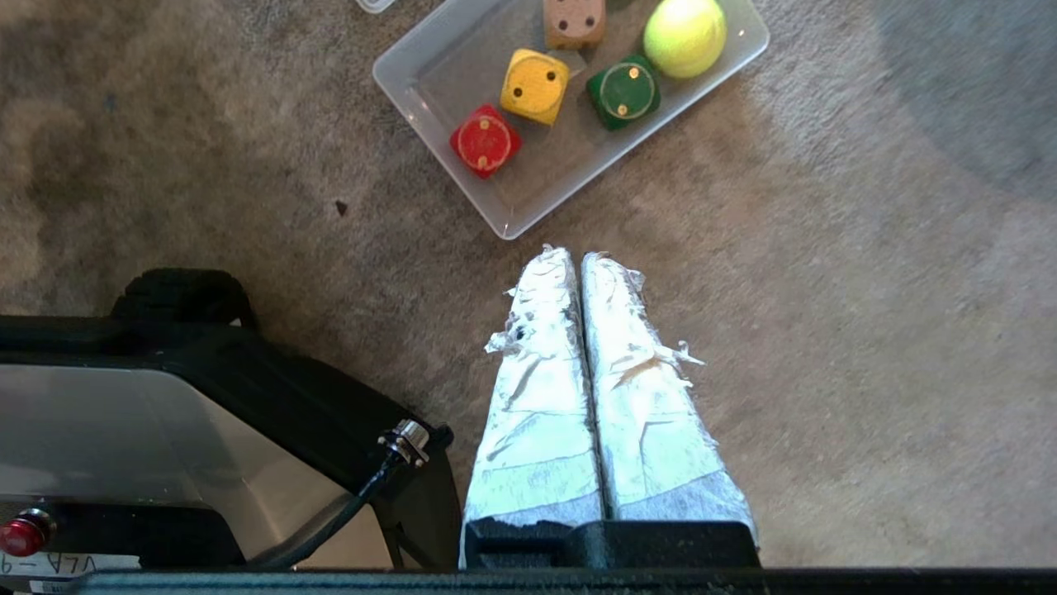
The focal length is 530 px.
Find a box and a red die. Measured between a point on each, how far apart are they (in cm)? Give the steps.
Box: pixel (528, 216), depth ≈ 47.1 cm
Red die: pixel (485, 140), depth ≈ 45.7 cm
Gap across the image ≈ 7.5 cm
Depth gap = 47.1 - 45.7 = 1.4 cm
Distance = √(gap across the image² + depth gap²) = √(7.5² + 1.4²) = 7.6 cm
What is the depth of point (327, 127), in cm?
50.9
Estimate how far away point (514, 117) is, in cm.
49.1
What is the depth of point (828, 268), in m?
0.538
